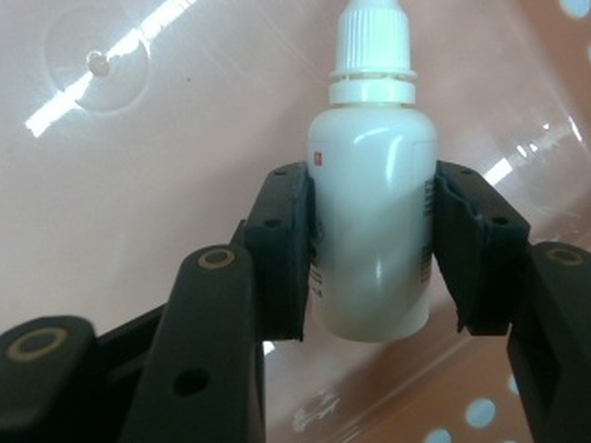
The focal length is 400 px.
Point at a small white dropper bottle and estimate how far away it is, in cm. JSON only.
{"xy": [372, 137], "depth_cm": 9.2}
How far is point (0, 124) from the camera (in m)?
0.105
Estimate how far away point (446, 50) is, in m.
0.108
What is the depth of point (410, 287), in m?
0.101
